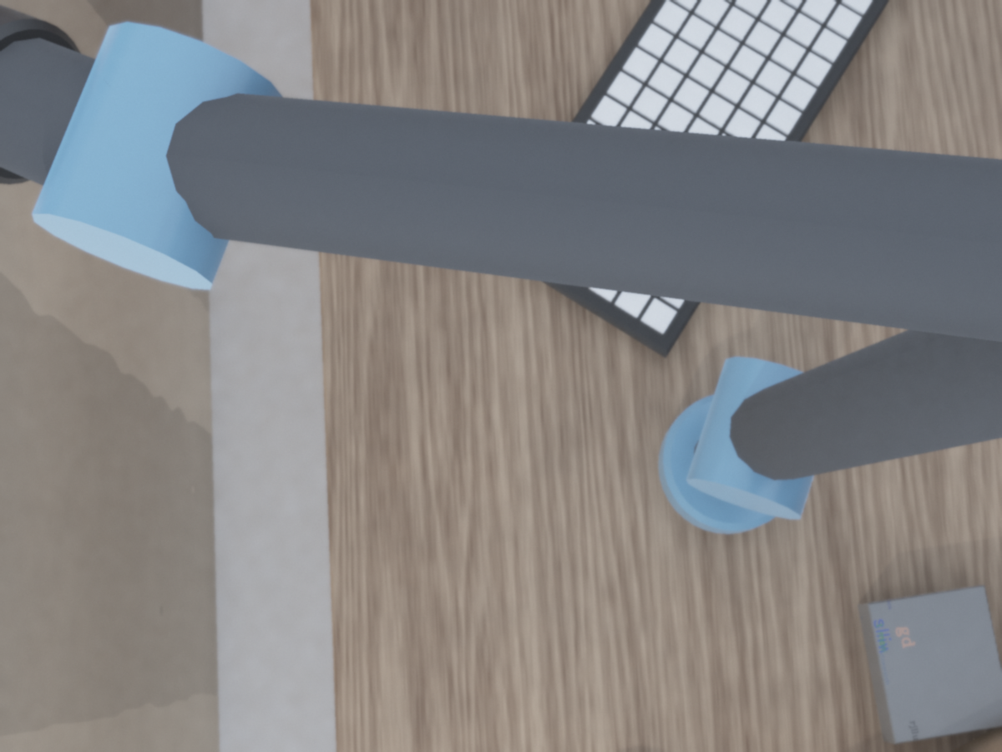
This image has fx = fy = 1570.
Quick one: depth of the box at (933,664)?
It's 92.8 cm away.
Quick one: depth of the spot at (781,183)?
It's 42.4 cm away.
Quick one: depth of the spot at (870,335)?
It's 99.0 cm away.
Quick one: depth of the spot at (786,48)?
It's 100.3 cm away.
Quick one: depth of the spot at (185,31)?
It's 178.3 cm away.
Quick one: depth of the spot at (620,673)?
It's 95.4 cm away.
